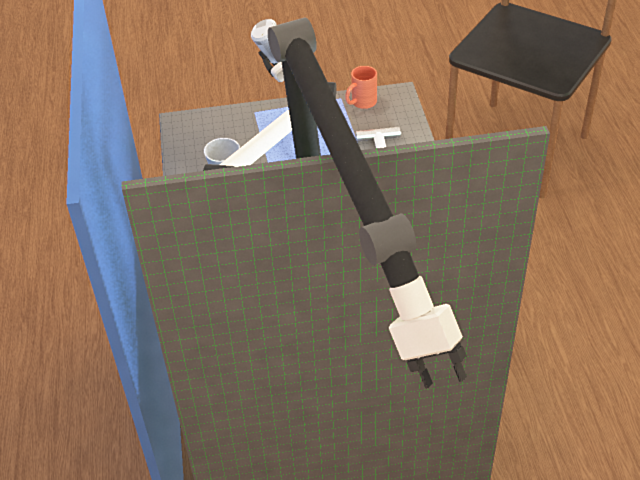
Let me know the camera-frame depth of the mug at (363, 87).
Estimated at 2.51 meters.
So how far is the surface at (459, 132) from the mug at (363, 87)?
roughly 1.29 meters
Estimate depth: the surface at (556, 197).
Somewhere near 3.46 meters.
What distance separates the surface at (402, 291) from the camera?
Maybe 1.45 meters.
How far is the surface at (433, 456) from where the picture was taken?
Around 2.28 meters.
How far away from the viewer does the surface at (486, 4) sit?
It's about 4.34 meters away.
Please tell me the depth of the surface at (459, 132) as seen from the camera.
Somewhere near 3.73 meters.
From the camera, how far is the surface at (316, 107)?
1.57 meters, roughly.
